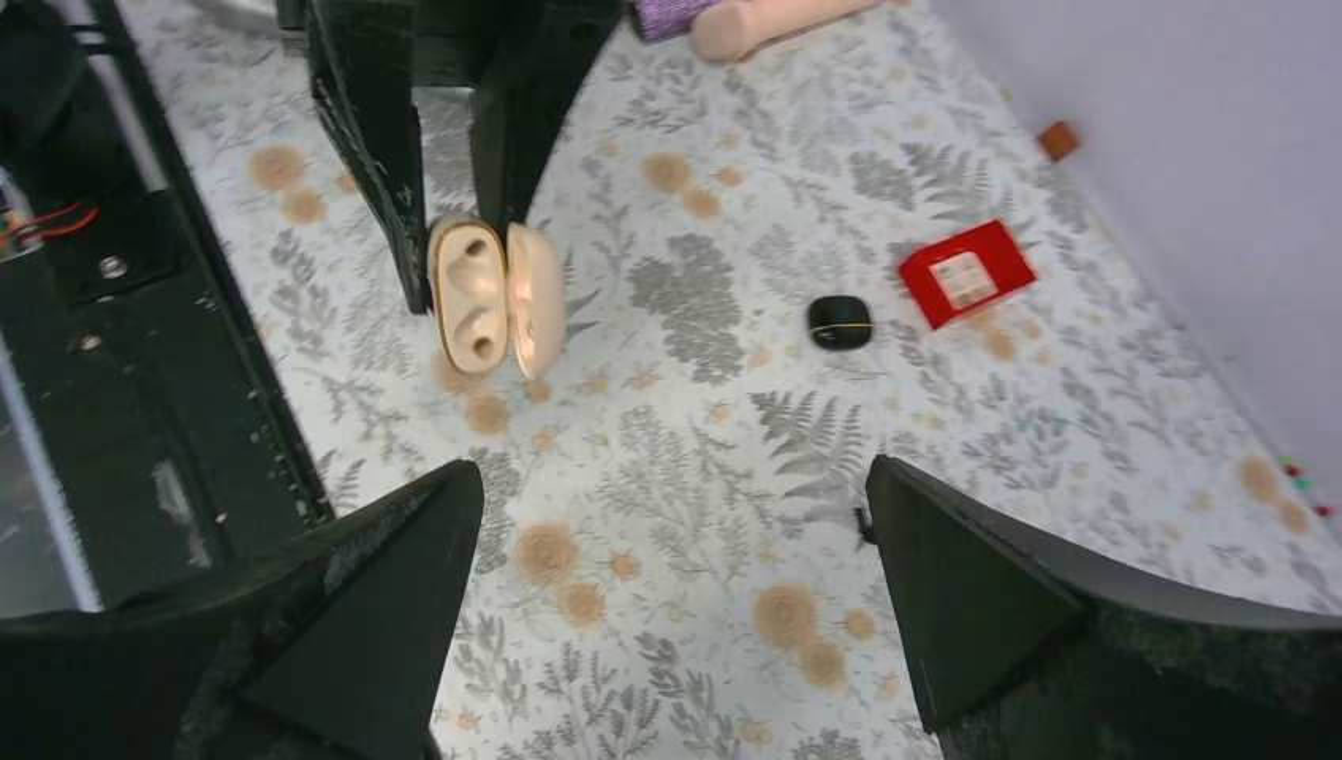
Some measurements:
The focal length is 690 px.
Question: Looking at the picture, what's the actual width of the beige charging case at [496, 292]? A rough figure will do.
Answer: 0.04 meters

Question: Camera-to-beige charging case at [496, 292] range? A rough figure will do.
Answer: 0.23 meters

